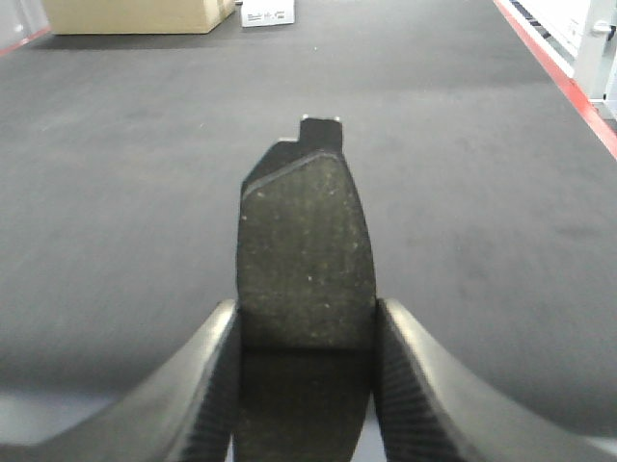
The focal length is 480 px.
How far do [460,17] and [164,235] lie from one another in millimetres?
974

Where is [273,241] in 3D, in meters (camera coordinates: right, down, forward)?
(-0.009, 0.006, 0.121)

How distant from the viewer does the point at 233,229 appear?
54.0 centimetres

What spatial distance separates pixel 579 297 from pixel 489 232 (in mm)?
109

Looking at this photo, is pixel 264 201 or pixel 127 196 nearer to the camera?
pixel 264 201

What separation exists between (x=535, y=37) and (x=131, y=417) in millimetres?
1112

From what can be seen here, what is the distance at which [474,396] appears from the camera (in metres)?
0.081

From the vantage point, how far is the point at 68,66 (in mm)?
1074

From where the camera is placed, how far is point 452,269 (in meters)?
0.461

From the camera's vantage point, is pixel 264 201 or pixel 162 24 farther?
pixel 162 24

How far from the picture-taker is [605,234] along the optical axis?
48.6 cm

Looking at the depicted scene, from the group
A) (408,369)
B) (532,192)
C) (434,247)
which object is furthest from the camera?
(532,192)

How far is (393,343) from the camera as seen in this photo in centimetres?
10.6

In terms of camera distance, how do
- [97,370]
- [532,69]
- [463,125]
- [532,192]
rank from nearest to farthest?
[97,370], [532,192], [463,125], [532,69]

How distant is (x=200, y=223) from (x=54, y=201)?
0.702 ft

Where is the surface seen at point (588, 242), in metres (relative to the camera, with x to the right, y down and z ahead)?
(0.281, 0.025, 0.478)

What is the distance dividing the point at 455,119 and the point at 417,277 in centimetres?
36.1

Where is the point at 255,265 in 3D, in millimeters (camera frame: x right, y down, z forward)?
(-13, 12, 121)

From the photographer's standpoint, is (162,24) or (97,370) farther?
(162,24)

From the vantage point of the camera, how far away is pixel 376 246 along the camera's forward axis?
1.628 feet

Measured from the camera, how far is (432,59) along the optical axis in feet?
3.144

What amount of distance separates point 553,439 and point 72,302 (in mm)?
488

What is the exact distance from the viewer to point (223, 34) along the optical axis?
1209mm
